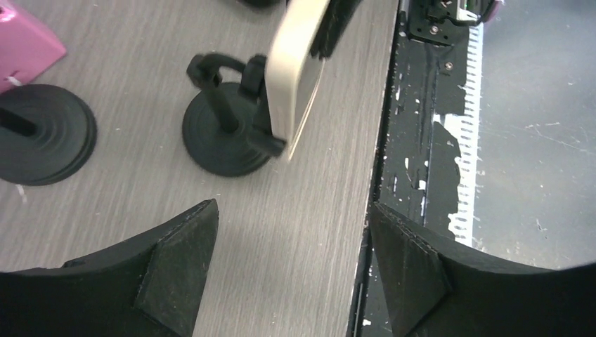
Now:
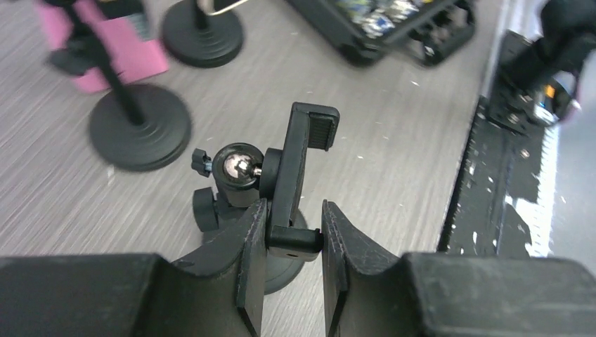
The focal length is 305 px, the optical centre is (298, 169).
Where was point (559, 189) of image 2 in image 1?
[485, 94]
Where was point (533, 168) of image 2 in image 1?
[459, 79]
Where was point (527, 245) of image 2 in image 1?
[457, 158]
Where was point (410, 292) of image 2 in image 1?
on the gripper
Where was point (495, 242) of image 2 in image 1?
[426, 163]
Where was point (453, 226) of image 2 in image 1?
[385, 157]
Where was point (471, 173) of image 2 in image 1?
[398, 99]
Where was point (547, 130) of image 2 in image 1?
[472, 35]
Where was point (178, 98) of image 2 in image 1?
[69, 94]
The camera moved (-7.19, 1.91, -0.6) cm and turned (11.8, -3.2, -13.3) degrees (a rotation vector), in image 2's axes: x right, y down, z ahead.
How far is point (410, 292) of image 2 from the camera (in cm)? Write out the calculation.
Same point in image 1: it moves with the camera, so can't triangulate
Depth by eye ≈ 3.6 cm
